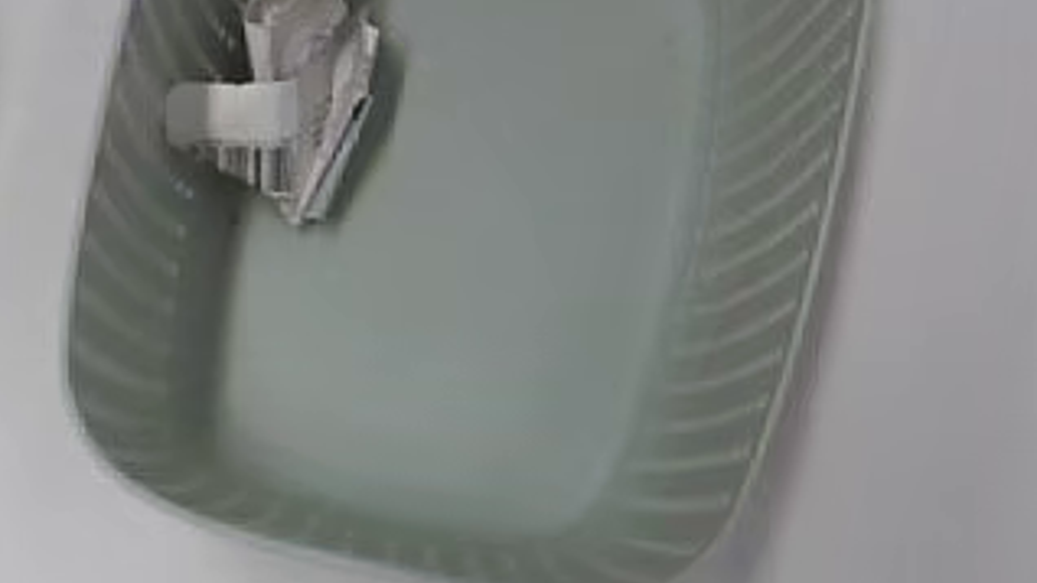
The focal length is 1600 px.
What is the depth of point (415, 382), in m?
0.400
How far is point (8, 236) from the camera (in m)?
0.399
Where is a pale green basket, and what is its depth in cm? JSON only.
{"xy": [507, 379], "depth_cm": 40.1}
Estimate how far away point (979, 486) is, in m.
0.399
